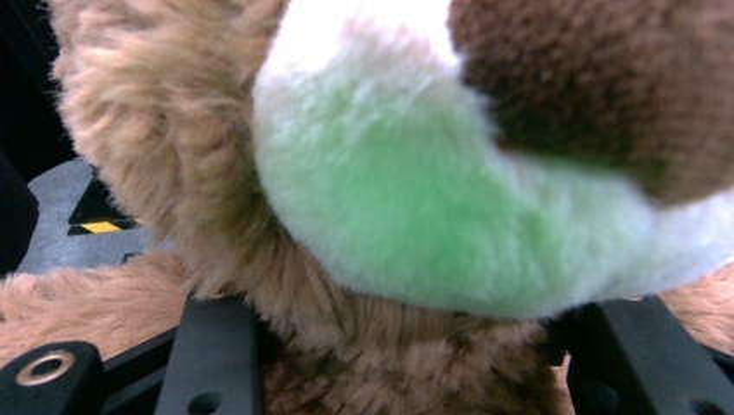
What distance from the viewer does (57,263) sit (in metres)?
1.19

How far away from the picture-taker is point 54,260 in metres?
1.20

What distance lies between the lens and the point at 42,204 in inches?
54.42

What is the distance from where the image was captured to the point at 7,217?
1077 mm

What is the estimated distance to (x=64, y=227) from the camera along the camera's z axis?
1303 mm

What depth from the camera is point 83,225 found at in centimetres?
129.1
